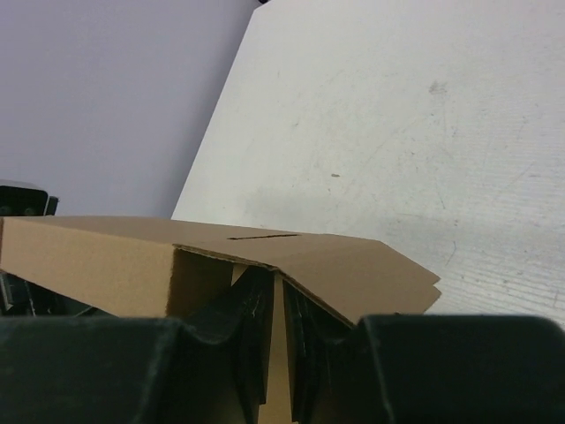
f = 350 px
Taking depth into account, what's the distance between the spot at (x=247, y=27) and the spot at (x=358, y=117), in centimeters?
approx. 48.1 cm
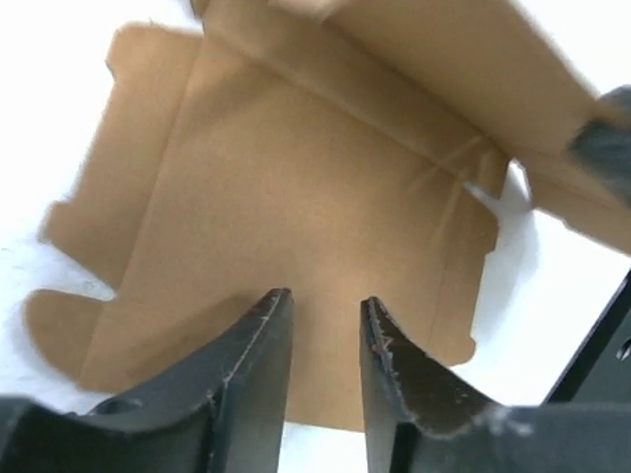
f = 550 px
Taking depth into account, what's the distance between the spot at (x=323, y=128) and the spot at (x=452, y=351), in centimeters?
approx. 10.8 cm
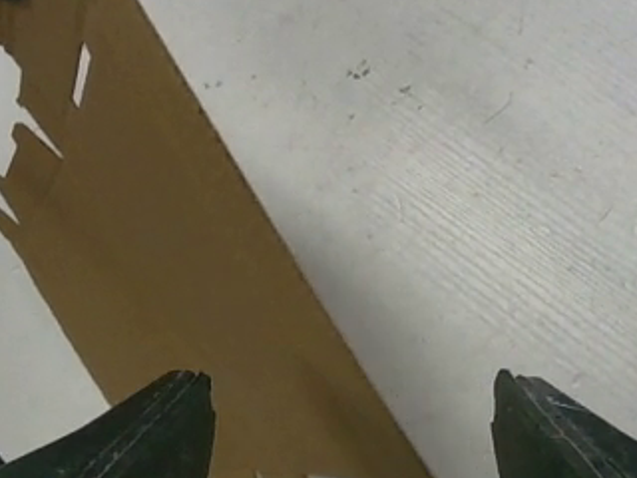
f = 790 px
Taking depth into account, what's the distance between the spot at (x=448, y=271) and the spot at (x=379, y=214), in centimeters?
approx. 4.3 cm
